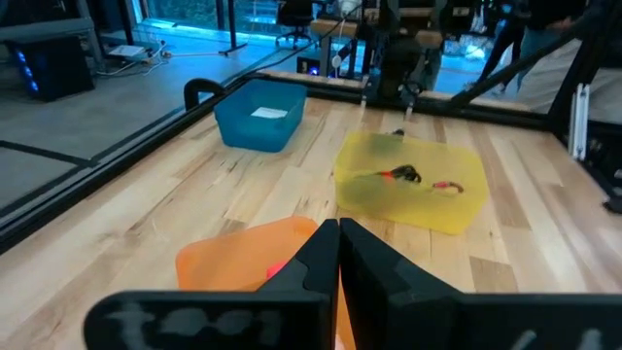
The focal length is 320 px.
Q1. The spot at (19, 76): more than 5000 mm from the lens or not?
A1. nope

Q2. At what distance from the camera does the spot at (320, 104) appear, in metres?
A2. Around 0.756 m.

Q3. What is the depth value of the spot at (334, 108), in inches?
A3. 29.2 in.

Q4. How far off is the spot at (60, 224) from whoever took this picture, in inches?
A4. 14.7 in from the camera.

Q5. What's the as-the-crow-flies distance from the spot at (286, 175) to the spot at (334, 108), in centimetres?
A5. I'd say 31.2 cm.

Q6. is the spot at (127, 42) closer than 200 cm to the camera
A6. nope

